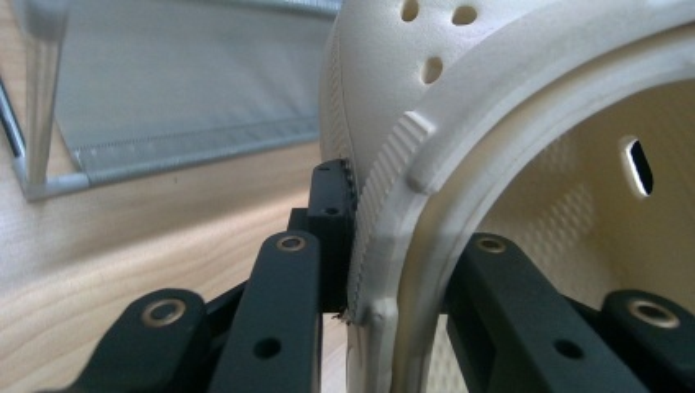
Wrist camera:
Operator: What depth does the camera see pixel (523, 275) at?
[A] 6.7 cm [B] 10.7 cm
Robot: A
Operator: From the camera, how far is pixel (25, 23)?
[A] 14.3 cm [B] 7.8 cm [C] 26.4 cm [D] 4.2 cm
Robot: C
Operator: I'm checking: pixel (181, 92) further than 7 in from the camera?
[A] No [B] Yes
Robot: B
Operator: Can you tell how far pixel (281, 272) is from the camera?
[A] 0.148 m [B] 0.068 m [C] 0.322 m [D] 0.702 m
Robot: B
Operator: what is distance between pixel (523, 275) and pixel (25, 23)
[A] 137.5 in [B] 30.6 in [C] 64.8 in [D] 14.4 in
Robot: D
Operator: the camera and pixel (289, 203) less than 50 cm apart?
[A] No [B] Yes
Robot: B
